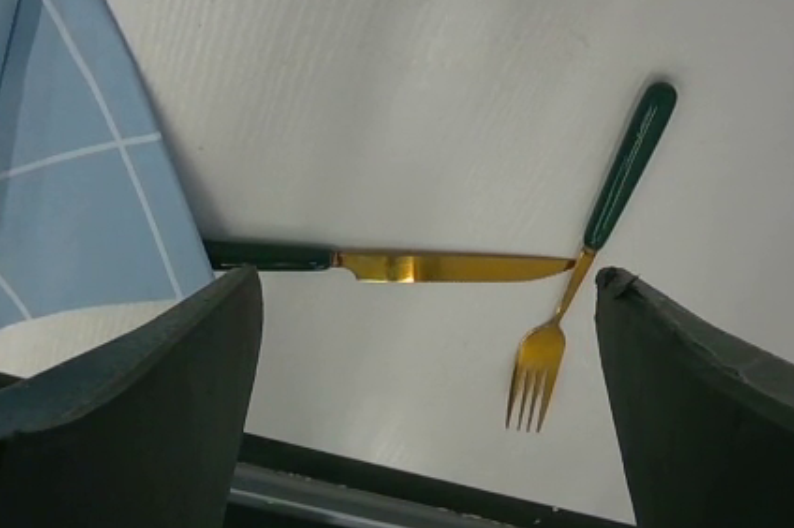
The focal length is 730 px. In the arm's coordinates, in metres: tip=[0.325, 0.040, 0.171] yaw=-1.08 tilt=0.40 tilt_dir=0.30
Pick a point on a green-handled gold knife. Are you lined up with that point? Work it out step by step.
Green-handled gold knife: pixel (388, 266)
Spot straight below the gripper: (397, 44)
Error right in the image ≈ -0.006 m
Error up in the image ≈ -0.105 m
Image right, in the arm's axes = (cos(yaw), sin(yaw)) = (cos(-1.08), sin(-1.08)) = (0.471, -0.882)
Image up, in the arm's axes = (-sin(yaw), cos(yaw)) = (0.882, 0.471)
Move = error right · image right + error up · image up = -0.006 · (0.471, -0.882) + (-0.105) · (0.882, 0.471) = (-0.095, -0.044) m
Goal = tip + move = (0.325, 0.040) + (-0.095, -0.044) = (0.230, -0.004) m
Length of the move = √((-0.095)² + (-0.044)²) = 0.105 m
Lined up (within 0.02 m)? 0.105 ≥ 0.02, so no
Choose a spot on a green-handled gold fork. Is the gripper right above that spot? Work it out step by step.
Green-handled gold fork: pixel (538, 360)
Spot straight below the gripper: (397, 44)
Error right in the image ≈ 0.068 m
Error up in the image ≈ -0.168 m
Image right, in the arm's axes = (cos(yaw), sin(yaw)) = (cos(-1.08), sin(-1.08)) = (0.471, -0.882)
Image up, in the arm's axes = (-sin(yaw), cos(yaw)) = (0.882, 0.471)
Move = error right · image right + error up · image up = 0.068 · (0.471, -0.882) + (-0.168) · (0.882, 0.471) = (-0.116, -0.139) m
Goal = tip + move = (0.325, 0.040) + (-0.116, -0.139) = (0.209, -0.099) m
Length of the move = √((-0.116)² + (-0.139)²) = 0.181 m
Lined up (within 0.02 m)? 0.181 ≥ 0.02, so no
